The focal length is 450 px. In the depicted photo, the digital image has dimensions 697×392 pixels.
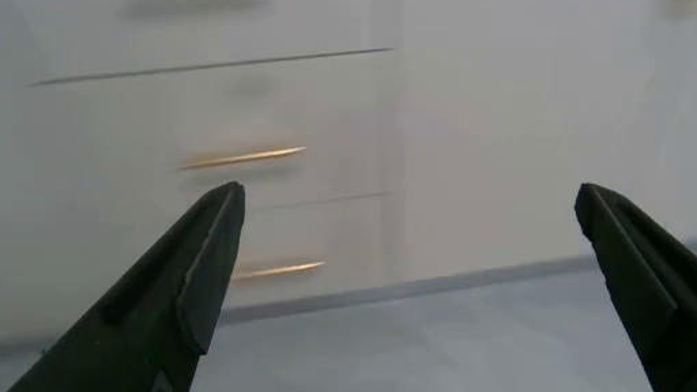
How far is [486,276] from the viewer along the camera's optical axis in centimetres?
92.5

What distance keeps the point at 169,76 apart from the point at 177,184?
0.17 metres

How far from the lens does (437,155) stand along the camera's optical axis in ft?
2.26

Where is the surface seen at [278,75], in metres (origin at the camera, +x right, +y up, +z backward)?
(-0.088, 0.152, -0.569)

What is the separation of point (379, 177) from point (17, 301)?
2.146 ft

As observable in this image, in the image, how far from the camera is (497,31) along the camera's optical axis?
22.36 inches

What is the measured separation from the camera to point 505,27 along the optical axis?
56.5 cm

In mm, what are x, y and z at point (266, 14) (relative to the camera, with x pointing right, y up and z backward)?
(-94, 209, -521)

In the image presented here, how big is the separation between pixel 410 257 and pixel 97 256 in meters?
0.53

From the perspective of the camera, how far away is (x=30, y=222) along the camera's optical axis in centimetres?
67.3

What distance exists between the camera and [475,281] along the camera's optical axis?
0.93 m

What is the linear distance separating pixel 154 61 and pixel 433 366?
26.62 inches

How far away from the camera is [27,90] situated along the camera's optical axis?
541mm

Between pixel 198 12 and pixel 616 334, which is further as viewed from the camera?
pixel 616 334

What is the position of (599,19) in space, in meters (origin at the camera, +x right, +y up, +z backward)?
(0.337, 0.237, -0.572)

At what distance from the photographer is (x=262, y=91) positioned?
58.1 cm

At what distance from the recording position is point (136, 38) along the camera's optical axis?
520 mm

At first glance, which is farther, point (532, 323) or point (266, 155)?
point (532, 323)

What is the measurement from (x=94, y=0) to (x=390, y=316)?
706mm

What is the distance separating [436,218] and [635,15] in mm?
422
